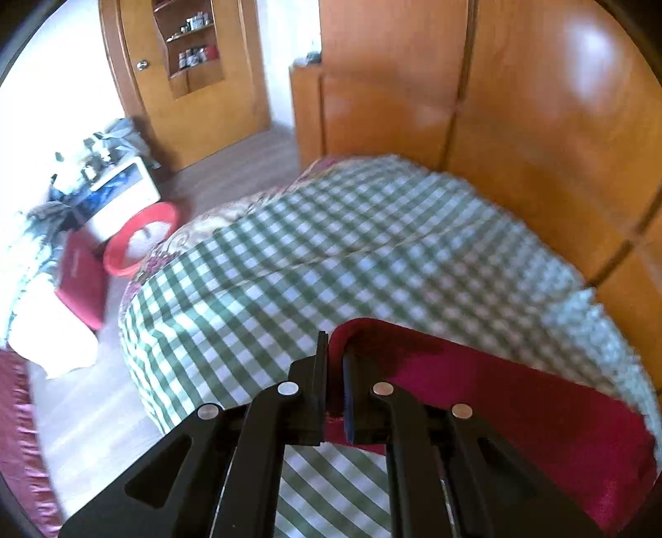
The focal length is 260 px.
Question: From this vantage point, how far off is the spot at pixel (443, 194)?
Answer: about 14.7 inches

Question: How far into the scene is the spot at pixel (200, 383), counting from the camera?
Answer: about 8.7 inches

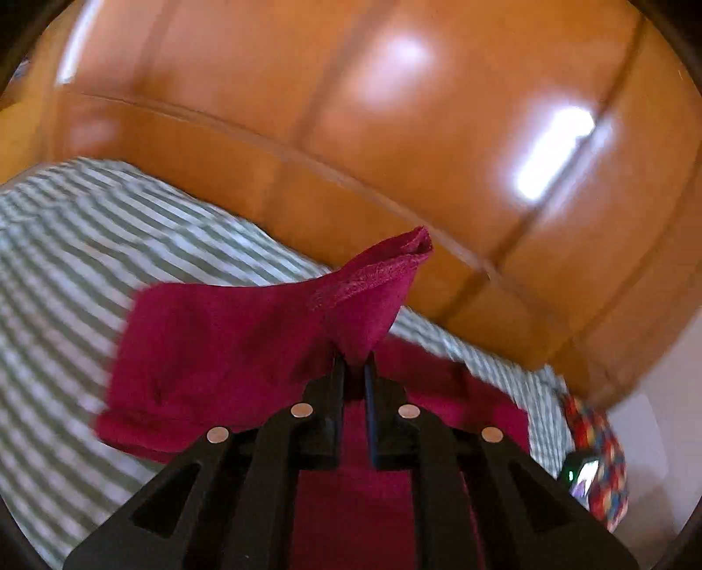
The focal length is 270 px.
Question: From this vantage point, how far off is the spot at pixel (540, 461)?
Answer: about 13.7 inches

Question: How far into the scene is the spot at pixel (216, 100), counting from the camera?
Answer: about 12.5 inches

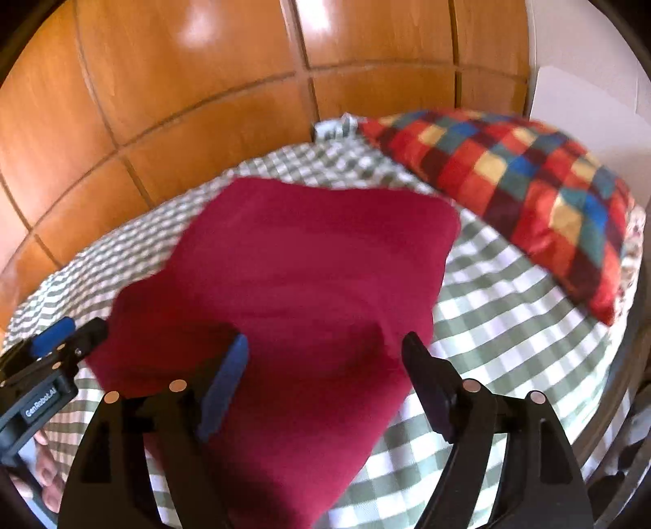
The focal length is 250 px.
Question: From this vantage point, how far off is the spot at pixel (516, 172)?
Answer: about 8.8 inches

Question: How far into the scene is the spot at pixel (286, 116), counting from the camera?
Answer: about 14.9 inches

